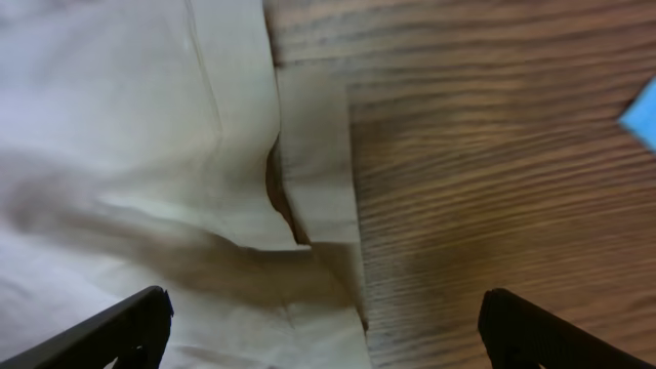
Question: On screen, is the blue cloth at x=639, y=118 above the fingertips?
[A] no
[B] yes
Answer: [B] yes

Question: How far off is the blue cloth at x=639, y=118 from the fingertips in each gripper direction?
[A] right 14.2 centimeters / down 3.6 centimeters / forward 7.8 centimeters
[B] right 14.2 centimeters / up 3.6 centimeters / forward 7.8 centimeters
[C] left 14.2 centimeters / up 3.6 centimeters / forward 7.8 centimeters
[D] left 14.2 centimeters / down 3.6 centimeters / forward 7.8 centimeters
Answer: [B] right 14.2 centimeters / up 3.6 centimeters / forward 7.8 centimeters

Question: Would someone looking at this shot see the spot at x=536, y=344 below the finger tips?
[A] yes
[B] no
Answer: [A] yes

